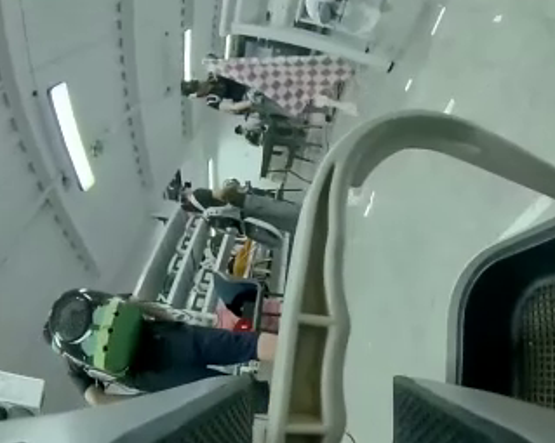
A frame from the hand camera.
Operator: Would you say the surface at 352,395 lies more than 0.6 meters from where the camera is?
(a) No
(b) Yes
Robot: (b) Yes
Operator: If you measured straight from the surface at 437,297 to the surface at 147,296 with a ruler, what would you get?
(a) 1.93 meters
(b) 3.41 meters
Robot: (b) 3.41 meters
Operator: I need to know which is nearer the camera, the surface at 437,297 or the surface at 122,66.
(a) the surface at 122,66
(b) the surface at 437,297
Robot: (b) the surface at 437,297
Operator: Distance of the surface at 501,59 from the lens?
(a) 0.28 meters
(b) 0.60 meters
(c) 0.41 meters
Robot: (c) 0.41 meters
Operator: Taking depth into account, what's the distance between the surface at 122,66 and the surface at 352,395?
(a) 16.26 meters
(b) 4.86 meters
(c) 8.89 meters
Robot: (b) 4.86 meters
